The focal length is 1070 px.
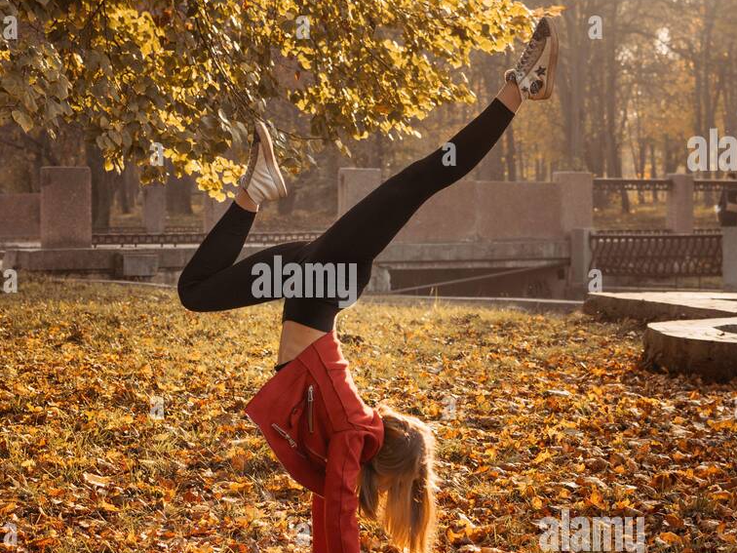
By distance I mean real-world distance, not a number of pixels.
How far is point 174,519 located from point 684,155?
179 ft

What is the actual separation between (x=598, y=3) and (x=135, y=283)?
3125 centimetres

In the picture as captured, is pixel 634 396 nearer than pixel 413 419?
No

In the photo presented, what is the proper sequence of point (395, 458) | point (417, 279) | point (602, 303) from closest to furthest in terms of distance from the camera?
1. point (395, 458)
2. point (602, 303)
3. point (417, 279)

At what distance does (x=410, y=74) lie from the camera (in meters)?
10.2

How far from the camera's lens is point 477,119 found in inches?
172

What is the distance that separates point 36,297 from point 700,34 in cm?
4677

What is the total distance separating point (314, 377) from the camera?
4.27m

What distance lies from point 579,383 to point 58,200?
14197mm

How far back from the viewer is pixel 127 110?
23.9 feet

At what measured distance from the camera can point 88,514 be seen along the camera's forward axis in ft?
19.2

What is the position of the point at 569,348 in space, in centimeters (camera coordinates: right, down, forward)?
(219, 79, 1180)

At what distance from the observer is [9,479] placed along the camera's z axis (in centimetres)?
635

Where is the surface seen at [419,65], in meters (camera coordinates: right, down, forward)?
(0.48, -1.99, 10.29)

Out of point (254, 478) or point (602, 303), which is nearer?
point (254, 478)

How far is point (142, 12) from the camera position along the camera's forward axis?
9739 mm

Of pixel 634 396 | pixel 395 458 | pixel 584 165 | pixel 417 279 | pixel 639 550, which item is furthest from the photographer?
pixel 584 165

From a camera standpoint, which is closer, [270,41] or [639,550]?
[639,550]

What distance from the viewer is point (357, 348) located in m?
11.3

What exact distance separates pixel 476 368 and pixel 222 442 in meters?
3.66

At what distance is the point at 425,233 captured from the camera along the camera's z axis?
26604 millimetres

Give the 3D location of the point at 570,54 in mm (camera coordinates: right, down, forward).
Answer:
(8382, -9224, 45614)

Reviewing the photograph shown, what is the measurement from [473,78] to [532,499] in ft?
144
